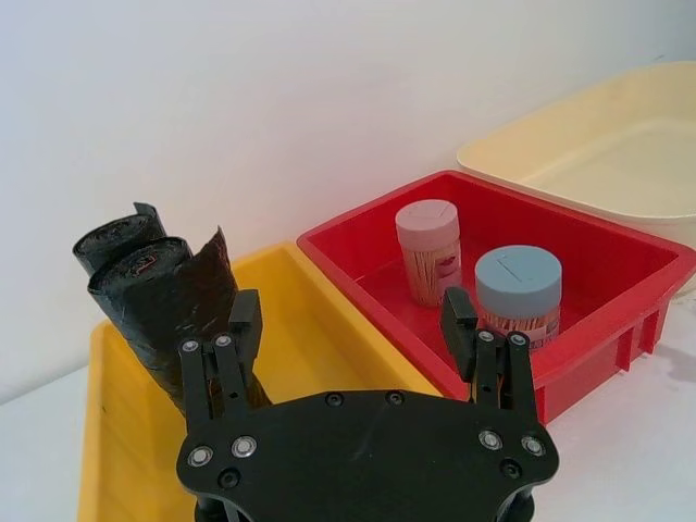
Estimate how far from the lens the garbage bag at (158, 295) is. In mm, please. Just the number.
187
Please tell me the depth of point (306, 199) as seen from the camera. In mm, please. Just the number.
472
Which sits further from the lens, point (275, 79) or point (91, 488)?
point (275, 79)
